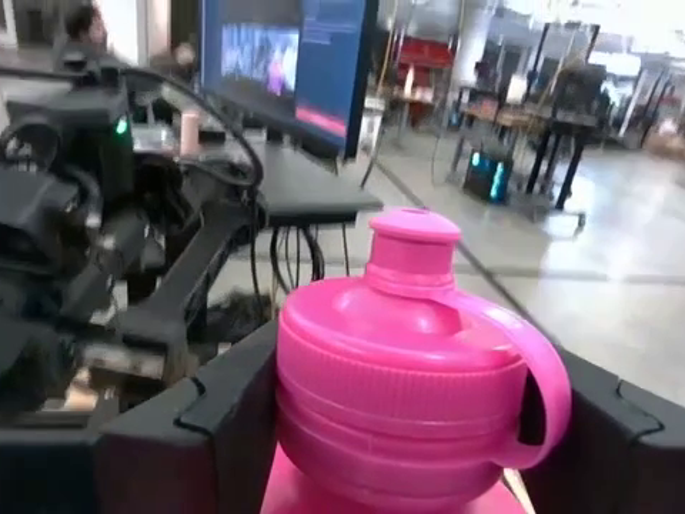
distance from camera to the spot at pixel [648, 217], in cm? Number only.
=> 507.3
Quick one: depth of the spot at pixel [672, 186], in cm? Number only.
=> 612.9
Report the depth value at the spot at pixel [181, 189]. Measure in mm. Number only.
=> 368
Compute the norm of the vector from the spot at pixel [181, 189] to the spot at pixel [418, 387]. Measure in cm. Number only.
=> 33.6
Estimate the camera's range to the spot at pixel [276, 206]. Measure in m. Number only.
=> 0.864
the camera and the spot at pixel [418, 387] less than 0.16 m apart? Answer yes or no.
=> yes
